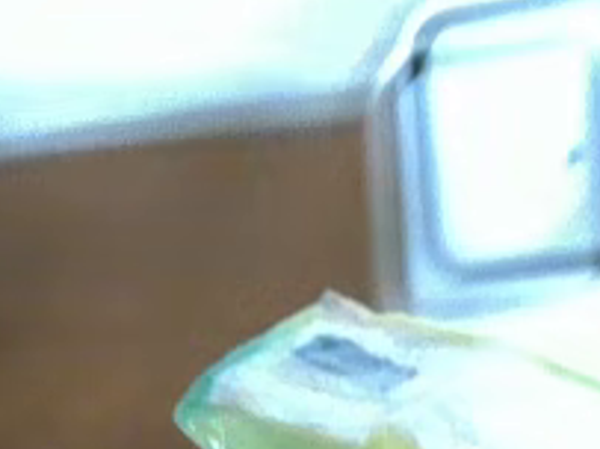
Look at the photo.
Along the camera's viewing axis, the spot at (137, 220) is 18.4in out.
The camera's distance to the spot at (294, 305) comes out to 15.7in.
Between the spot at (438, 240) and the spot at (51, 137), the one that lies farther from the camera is the spot at (51, 137).
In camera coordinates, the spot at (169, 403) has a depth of 16.2in.
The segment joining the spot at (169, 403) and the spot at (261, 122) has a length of 5.2in.
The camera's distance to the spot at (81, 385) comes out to 17.4in.
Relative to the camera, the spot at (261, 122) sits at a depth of 17.8in.
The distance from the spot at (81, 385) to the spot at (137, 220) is 3.1in.
